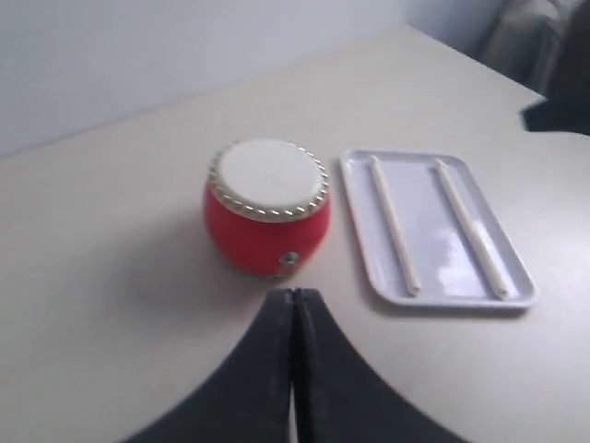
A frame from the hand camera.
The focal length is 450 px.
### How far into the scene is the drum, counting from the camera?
~42.9 cm

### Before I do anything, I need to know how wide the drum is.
~12.7 cm

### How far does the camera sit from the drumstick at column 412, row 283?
~51.3 cm

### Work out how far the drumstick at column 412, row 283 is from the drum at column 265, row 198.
~20.5 cm

